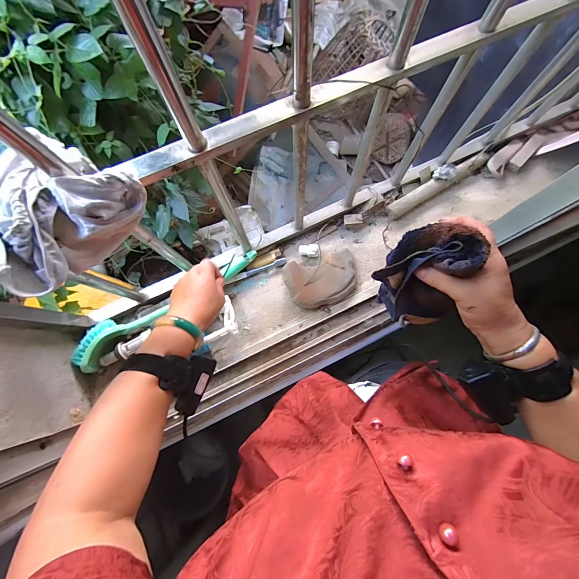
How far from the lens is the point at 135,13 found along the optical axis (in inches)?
7.05

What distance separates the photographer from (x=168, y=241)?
1702 millimetres

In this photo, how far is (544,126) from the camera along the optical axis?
0.693m

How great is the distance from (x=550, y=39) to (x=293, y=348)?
2.171ft

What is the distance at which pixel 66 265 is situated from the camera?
0.275 metres

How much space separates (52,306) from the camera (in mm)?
1166

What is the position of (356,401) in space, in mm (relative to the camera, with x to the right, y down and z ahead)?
(87, 144, 392)

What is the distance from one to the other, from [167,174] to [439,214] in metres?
0.560

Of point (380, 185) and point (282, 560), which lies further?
point (380, 185)

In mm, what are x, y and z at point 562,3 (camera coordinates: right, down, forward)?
(326, -342, 338)

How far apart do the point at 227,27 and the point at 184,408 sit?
2430 mm

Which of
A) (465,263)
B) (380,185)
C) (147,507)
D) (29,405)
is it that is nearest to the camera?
(465,263)

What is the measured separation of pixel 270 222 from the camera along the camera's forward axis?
210.6 centimetres

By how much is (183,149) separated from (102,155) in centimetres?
85.2

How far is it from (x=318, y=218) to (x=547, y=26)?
1.391ft

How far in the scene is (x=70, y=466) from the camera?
0.816 feet

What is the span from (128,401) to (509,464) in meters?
0.312

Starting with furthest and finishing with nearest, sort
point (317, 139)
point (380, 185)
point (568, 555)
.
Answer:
point (317, 139), point (380, 185), point (568, 555)

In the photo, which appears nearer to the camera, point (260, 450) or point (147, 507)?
point (260, 450)

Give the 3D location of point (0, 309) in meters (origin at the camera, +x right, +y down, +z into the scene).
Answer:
(-0.399, 0.026, 0.418)

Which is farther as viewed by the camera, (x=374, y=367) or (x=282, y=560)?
(x=374, y=367)

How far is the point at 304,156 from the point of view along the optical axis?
393 mm

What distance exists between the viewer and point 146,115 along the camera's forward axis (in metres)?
0.998
